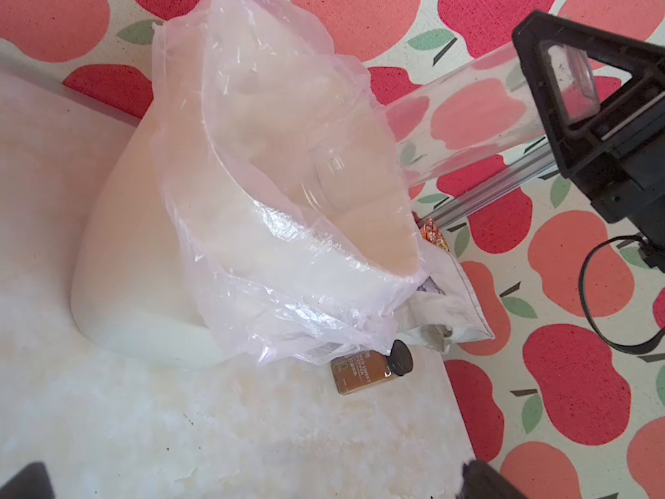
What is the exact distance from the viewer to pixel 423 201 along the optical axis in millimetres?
974

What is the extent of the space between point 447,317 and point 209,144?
1.782ft

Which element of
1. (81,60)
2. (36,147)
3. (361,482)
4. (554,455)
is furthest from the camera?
(554,455)

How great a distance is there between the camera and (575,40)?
20.4 cm

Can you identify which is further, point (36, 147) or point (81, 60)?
point (81, 60)

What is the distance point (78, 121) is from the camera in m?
0.456

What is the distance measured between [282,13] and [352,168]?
146 mm

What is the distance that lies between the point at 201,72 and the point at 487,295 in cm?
82.3

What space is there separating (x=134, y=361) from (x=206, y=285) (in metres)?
0.218

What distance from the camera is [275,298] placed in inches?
9.72

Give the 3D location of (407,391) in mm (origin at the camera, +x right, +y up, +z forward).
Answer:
(118, -225, 743)

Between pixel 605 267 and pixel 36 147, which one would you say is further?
pixel 605 267

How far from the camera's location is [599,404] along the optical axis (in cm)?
78.2

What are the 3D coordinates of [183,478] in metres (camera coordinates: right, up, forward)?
(-0.144, -0.204, 0.381)

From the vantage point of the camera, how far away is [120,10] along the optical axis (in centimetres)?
44.6

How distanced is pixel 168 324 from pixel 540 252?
0.775m

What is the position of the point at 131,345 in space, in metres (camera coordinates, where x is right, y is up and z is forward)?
(-0.185, -0.082, 0.357)

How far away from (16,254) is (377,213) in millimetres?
335

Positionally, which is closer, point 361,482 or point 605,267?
point 361,482

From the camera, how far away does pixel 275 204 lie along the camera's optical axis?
0.227 meters

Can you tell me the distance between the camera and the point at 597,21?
2.258 ft

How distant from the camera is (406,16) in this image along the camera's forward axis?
58.2cm

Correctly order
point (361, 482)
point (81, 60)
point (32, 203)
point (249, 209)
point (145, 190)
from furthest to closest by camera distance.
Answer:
point (361, 482)
point (81, 60)
point (32, 203)
point (145, 190)
point (249, 209)
